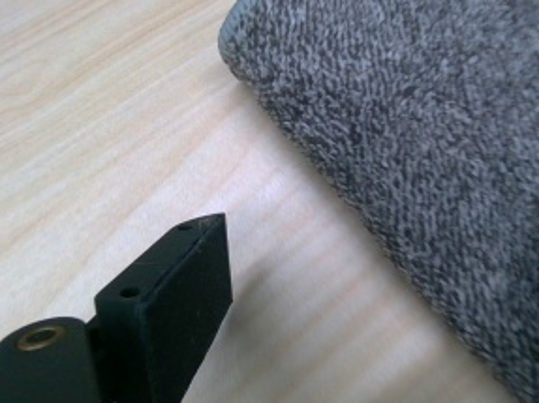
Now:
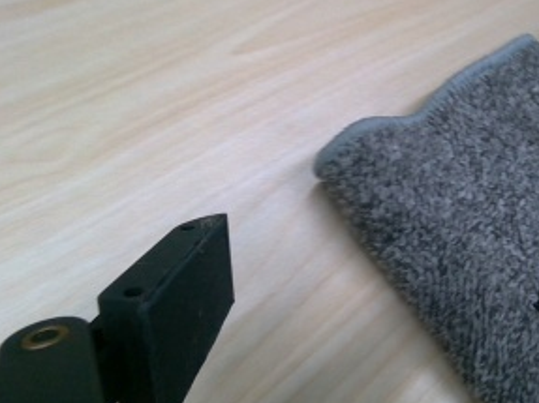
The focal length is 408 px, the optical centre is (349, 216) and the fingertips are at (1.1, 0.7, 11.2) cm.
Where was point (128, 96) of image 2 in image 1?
[98, 23]
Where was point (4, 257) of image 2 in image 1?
out of view
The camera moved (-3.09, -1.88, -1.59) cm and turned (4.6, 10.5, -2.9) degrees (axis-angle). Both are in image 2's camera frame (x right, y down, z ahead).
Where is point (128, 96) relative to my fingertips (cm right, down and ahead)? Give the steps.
Same point in image 1: (98, 23)
Lens distortion: small
With the camera's turn undone = (98, 23) rotated by (-4.6, -10.5, 2.9) degrees = (4, 22)
Parallax in x = 4 - 128 = -124 px
Pixels from centre = 4 - 349 = -345 px
Depth = (focal length × move right - pixels from centre × move ahead) / parallax = (408 × (-3.09) - (-345) × (-1.59)) / (-124) = (-1260.72 - 548.55) / (-124) = -1809.27 / (-124) = 14.6 cm
Right of the camera = (x - centre x) × depth / focal length = (128 - 349) × 14.6 / 408 = -7.9 cm
Down from the camera = (y - centre y) × depth / focal length = (96 - 216) × 14.6 / 408 = -4.3 cm
Offset = (right, down, depth) - fingertips = (-7.9, -4.3, 14.6) - (1.1, 0.7, 11.2) = (-9.0, -5.0, 3.4) cm
Between the fingers? no
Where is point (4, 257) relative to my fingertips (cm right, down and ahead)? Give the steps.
Same point in image 1: out of view, so can't triangulate
Depth ≈ 11.6 cm
Right of the camera = (x - centre x) × depth / focal length = (4 - 349) × 11.6 / 408 = -9.8 cm
Down from the camera = (y - centre y) × depth / focal length = (257 - 216) × 11.6 / 408 = 1.2 cm
Offset = (right, down, depth) - fingertips = (-9.8, 1.2, 11.6) - (1.1, 0.7, 11.2) = (-10.9, 0.5, 0.4) cm
Between the fingers? no
